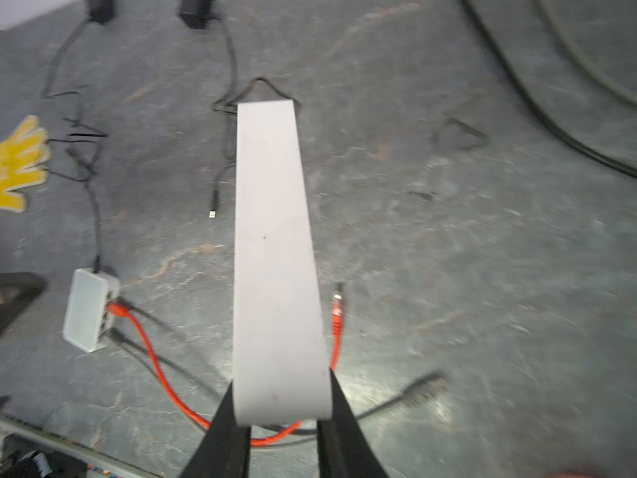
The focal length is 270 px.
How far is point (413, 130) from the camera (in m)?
0.285
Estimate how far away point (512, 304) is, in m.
0.249
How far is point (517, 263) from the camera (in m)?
0.249
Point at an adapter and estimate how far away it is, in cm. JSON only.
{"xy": [88, 322], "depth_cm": 39.9}
